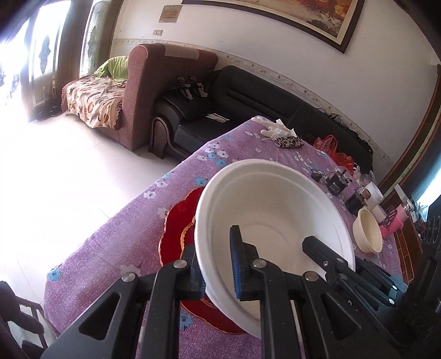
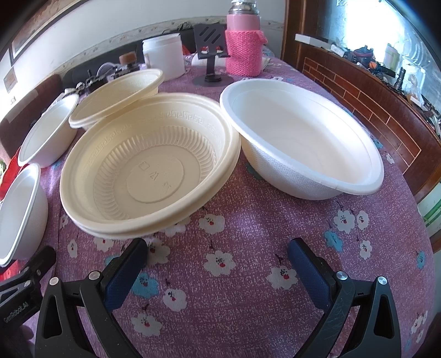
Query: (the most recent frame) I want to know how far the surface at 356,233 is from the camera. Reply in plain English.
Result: Seen from the camera, the surface at 356,233 lies at a depth of 11.1 cm.
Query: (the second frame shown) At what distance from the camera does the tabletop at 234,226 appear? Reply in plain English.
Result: The camera is separated from the tabletop at 234,226 by 11.9 cm.
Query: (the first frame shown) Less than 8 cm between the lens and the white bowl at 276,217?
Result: no
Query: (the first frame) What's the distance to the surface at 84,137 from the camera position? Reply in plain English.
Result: Looking through the camera, the surface at 84,137 is about 123.6 cm away.
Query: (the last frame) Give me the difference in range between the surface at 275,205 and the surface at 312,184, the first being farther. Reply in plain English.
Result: Measured from the camera, the surface at 275,205 sits behind the surface at 312,184 by 3.9 cm.
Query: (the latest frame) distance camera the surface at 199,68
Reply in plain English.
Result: Relative to the camera, the surface at 199,68 sits at a depth of 33.7 cm.
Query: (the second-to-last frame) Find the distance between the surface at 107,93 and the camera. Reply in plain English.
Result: The surface at 107,93 lies at roughly 119.1 cm from the camera.
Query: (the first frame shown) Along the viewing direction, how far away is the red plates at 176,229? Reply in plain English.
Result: The red plates at 176,229 lies at roughly 18.3 cm from the camera.
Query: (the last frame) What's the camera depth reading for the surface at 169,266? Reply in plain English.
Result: The surface at 169,266 appears at a camera distance of 10.3 cm.
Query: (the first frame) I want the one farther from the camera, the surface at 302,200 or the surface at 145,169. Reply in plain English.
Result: As for the surface at 302,200 and the surface at 145,169, the farther away is the surface at 145,169.
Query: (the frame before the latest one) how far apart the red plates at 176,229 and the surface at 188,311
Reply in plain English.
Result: The segment joining the red plates at 176,229 and the surface at 188,311 has a length of 9.2 cm.
